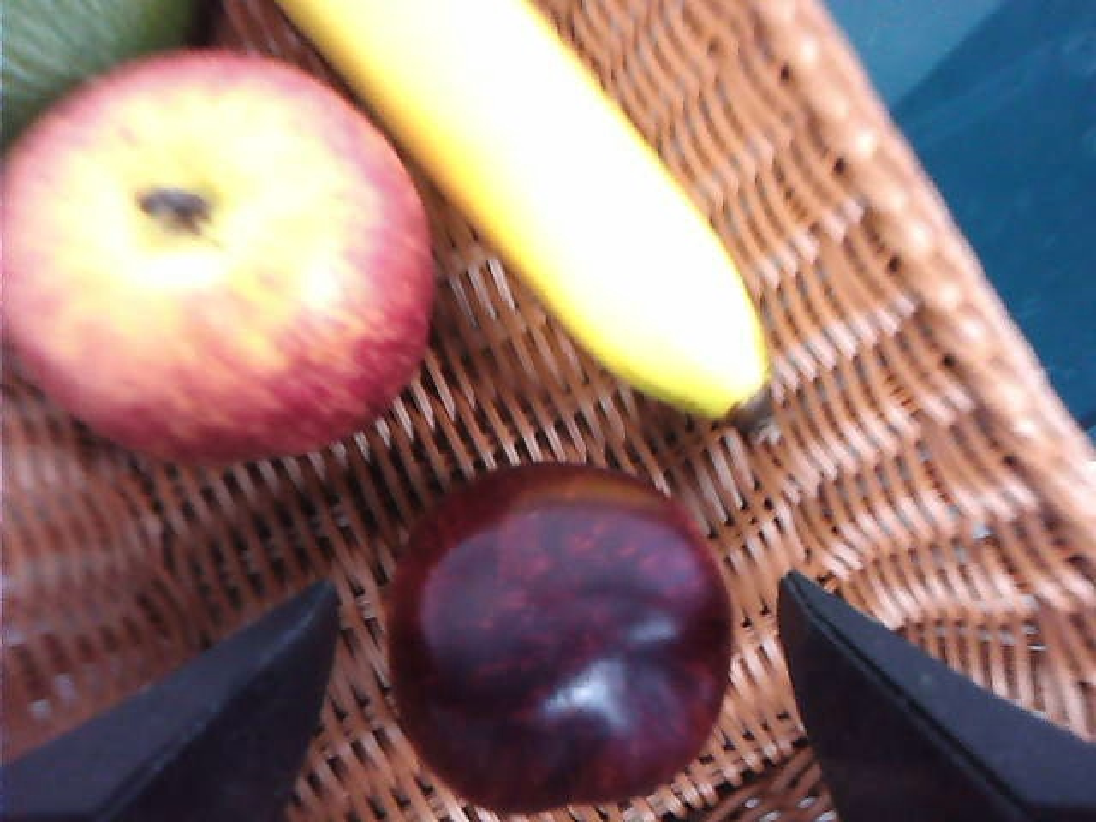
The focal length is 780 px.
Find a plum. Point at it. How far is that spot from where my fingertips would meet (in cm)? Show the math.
Where the fingertips would meet: pixel (567, 599), depth ~ 12.3 cm
Plum: pixel (560, 615), depth ~ 11.7 cm
Ahead = object depth - fingertip depth = 11.7 - 12.3 = -0.6 cm
Right of the fingertips ~ -0.1 cm
Down from the fingertips ~ 0.1 cm
Total distance = sqrt(ahead**2 + right**2 + down**2) = sqrt((-0.6)**2 + (-0.1)**2 + 0.1**2) = 0.6 cm
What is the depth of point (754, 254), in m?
0.17
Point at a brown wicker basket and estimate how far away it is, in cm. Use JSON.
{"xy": [922, 480], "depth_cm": 15.2}
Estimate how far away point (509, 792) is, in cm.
11.7
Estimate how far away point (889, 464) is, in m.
0.16
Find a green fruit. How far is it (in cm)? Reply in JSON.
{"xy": [59, 41], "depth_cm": 13.7}
